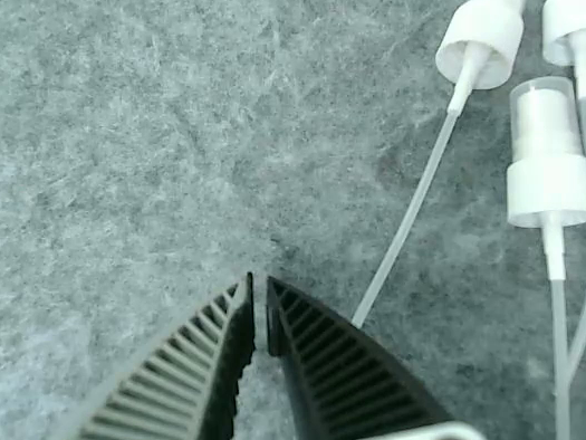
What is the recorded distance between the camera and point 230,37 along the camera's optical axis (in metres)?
0.16

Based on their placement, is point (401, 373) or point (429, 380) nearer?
point (401, 373)

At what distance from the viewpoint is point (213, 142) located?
15.6 cm

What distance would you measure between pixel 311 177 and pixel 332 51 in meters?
0.04

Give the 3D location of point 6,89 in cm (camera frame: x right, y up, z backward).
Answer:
(-9.2, 4.2, -16.6)

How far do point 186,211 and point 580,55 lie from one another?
4.72 inches

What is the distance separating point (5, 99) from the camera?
0.544ft

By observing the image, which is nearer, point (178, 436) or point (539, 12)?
point (178, 436)

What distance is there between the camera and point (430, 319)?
5.42 inches

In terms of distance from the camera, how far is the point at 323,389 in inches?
3.64

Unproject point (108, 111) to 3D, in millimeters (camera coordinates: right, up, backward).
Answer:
(-58, 34, -161)

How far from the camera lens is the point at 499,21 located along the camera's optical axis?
0.14 meters

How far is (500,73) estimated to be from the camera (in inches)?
5.70

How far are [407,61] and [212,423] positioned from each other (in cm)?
12.0

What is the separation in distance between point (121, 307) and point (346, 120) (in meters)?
0.09

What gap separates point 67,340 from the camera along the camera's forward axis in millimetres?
147
